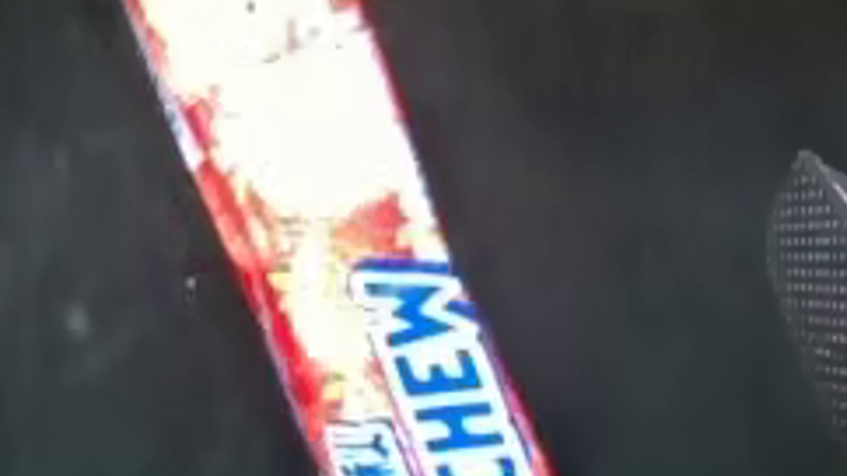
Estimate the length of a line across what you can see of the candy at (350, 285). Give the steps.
Real size ~ 2.5 cm
Edge pixels: (259, 322), (444, 248)
Size in the image = sqrt((444 - 259)**2 + (322 - 248)**2) = 199 px
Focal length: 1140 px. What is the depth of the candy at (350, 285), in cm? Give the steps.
Distance = focal length * real size / size in the image = 1140 * 2.5 / 199 = 14.3 cm
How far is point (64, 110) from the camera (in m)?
0.16
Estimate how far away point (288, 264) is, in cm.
14.3
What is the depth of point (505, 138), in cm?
16.4
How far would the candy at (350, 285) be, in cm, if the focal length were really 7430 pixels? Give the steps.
Distance = focal length * real size / size in the image = 7430 * 2.5 / 199 = 93.3 cm
